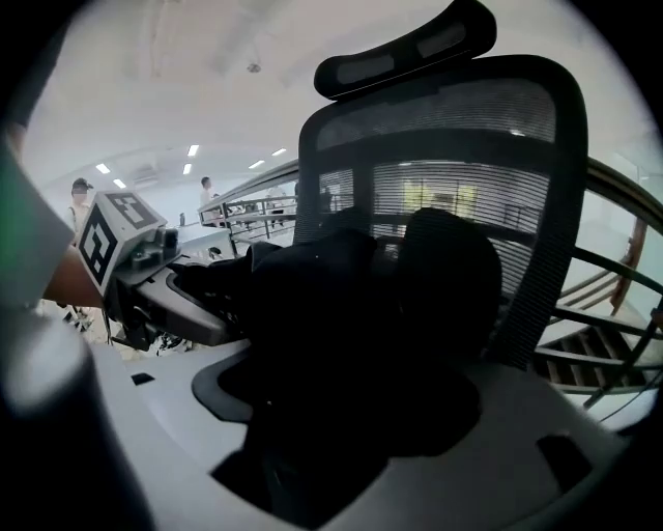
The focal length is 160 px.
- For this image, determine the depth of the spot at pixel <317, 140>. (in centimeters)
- Somewhere near 30.8 cm.
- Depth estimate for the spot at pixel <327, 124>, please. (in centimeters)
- The depth is 28.2 cm.
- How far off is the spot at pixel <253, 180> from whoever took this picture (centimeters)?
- 77.2 cm from the camera.
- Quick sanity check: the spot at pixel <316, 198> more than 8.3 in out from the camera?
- Yep.
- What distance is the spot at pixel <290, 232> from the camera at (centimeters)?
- That's 412.4 cm.
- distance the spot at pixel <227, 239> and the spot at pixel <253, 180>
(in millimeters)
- Around 380 mm.
